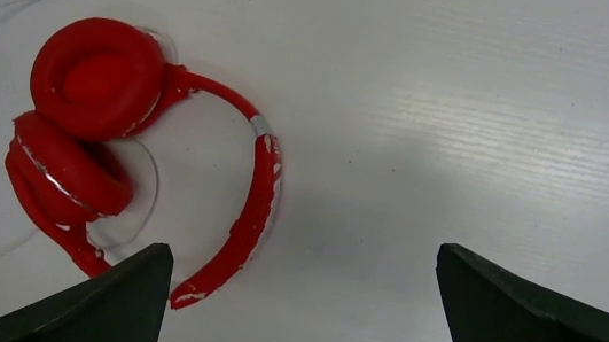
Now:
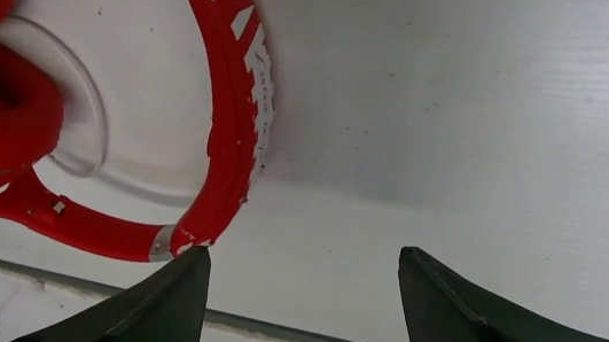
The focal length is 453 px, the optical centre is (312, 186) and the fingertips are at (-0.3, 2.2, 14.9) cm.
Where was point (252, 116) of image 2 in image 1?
[266, 215]
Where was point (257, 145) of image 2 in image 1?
[261, 234]
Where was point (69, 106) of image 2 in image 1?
[135, 196]
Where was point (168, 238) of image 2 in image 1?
[173, 289]
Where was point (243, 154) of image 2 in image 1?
[253, 235]
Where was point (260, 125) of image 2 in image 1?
[267, 223]
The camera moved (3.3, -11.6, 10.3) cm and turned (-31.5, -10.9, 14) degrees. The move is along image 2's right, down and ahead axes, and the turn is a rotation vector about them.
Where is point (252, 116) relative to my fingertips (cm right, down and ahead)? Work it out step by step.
In image 1: (266, 215)
Lens distortion: small
With the camera's turn undone = (266, 215) rotated by (31.5, 10.9, -14) degrees = (329, -50)
Disparity in y = -50 − 116 = -166 px
Pixels from centre = -50 − 186 = -236 px
Depth = (focal length × move down − pixels from centre × move ahead) ÷ disparity = (453 × (-11.6) − (-236) × 10.3) ÷ (-166) = (-5254.8 − (-2430.8)) ÷ (-166) = -2824 ÷ (-166) = 17.0 cm
Right of the camera = (x − centre x) × depth ÷ focal length = (252 − 312) × 17.0 ÷ 453 = -2.3 cm
Down from the camera = (y − centre y) × depth ÷ focal length = (116 − 186) × 17.0 ÷ 453 = -2.6 cm
Offset = (right, down, depth) − fingertips = (-2.3, -2.6, 17.0) − (-0.3, 2.2, 14.9) = (-2.0, -4.8, 2.1) cm
Between the fingers? no
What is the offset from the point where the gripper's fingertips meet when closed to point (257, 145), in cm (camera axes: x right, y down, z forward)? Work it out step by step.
In image 1: (261, 234)
Lens distortion: small
With the camera's turn undone = (261, 234) rotated by (31.5, 10.9, -14) degrees = (329, -26)
Disparity in y = -26 − 145 = -171 px
Pixels from centre = -26 − 186 = -212 px
Depth = (focal length × move down − pixels from centre × move ahead) ÷ disparity = (453 × (-11.6) − (-212) × 10.3) ÷ (-171) = (-5254.8 − (-2183.6)) ÷ (-171) = -3071.2 ÷ (-171) = 18.0 cm
Right of the camera = (x − centre x) × depth ÷ focal length = (257 − 312) × 18.0 ÷ 453 = -2.2 cm
Down from the camera = (y − centre y) × depth ÷ focal length = (145 − 186) × 18.0 ÷ 453 = -1.6 cm
Offset = (right, down, depth) − fingertips = (-2.2, -1.6, 18.0) − (-0.3, 2.2, 14.9) = (-1.9, -3.8, 3.1) cm
Between the fingers? no
